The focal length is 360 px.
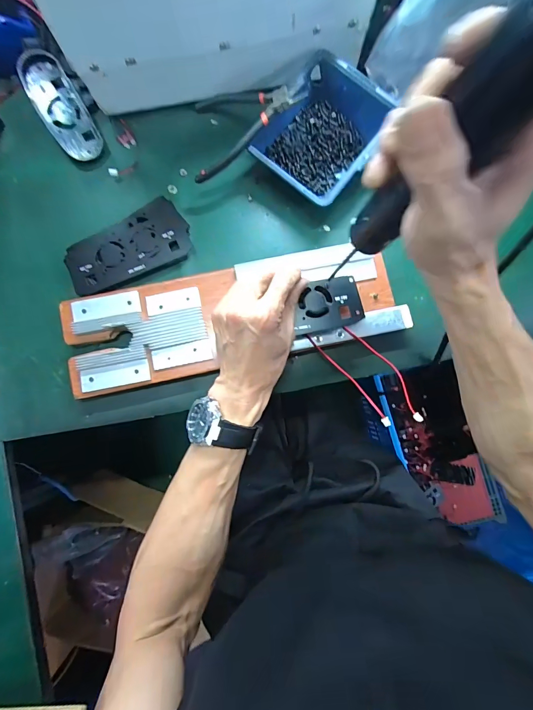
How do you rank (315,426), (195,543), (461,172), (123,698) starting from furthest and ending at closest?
(315,426), (195,543), (123,698), (461,172)

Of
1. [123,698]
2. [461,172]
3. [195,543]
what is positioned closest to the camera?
[461,172]

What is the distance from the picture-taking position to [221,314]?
329 mm

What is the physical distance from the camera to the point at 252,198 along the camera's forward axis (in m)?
0.444

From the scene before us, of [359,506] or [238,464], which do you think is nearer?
[238,464]

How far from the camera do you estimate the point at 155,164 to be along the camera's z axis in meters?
0.446

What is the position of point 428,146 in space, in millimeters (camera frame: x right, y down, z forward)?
(70, -89, 153)

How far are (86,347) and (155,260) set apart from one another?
0.427 feet

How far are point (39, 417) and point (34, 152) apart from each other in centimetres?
32.4

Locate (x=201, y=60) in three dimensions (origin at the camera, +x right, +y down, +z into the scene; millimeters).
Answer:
(-70, -317, 383)

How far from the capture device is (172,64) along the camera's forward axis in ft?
1.260

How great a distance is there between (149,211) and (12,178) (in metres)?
0.178

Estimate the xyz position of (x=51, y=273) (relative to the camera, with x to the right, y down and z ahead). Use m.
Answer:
(-0.259, -0.098, 0.430)

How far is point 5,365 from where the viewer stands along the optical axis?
41.4cm

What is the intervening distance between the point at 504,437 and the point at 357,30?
43.9 centimetres

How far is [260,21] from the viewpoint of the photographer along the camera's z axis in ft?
1.192

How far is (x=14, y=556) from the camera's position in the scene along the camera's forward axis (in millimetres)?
393

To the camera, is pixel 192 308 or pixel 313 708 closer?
pixel 313 708

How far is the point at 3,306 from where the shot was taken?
1.402 ft

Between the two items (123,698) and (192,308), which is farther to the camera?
(192,308)

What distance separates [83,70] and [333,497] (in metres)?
0.572

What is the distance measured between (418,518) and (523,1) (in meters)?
0.494

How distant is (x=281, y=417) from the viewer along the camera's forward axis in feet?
1.888
